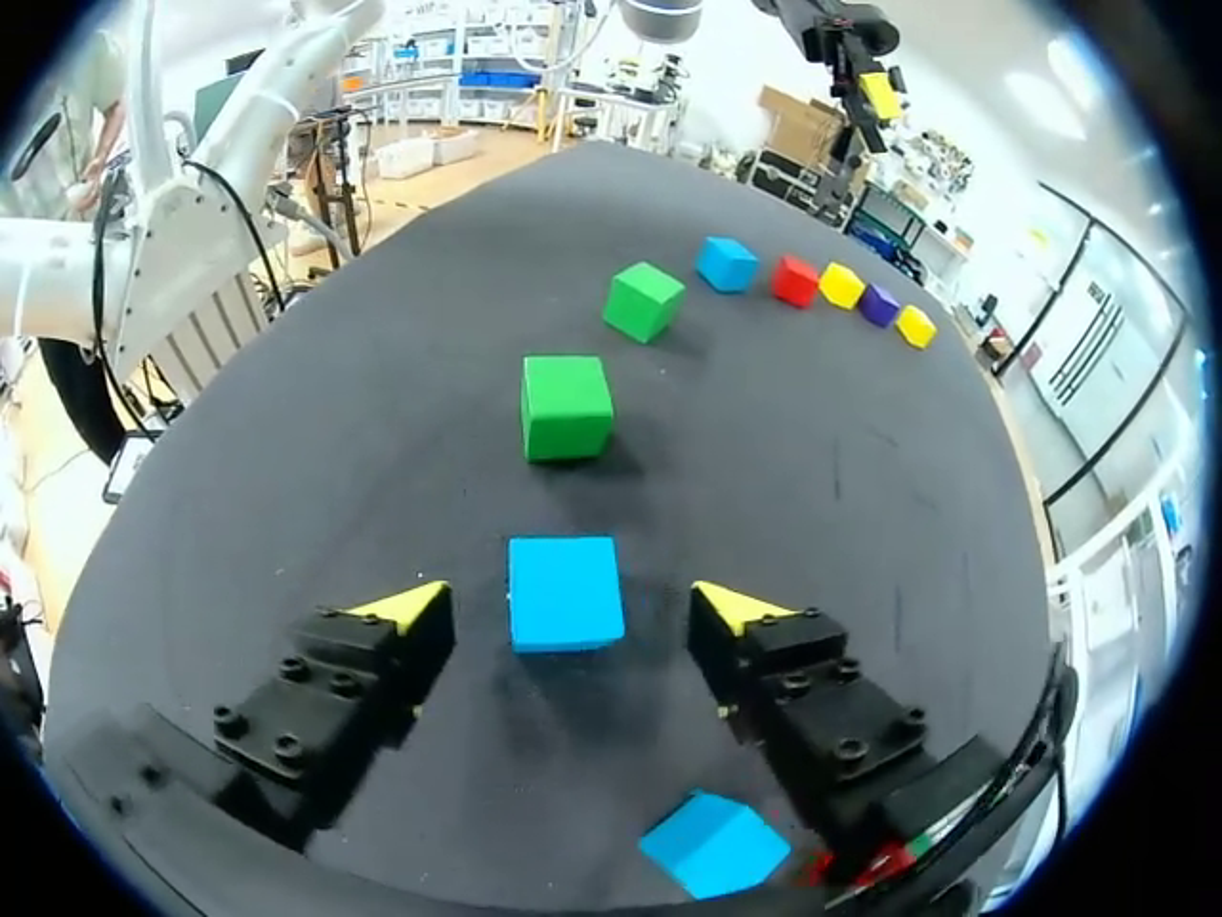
1. Could you estimate how far the blue cube is from the camera? No need to be exact.
roughly 4 inches
2. Verify: width of the blue cube > 0.6 inches? Write 1 for yes and 0 for no.
1
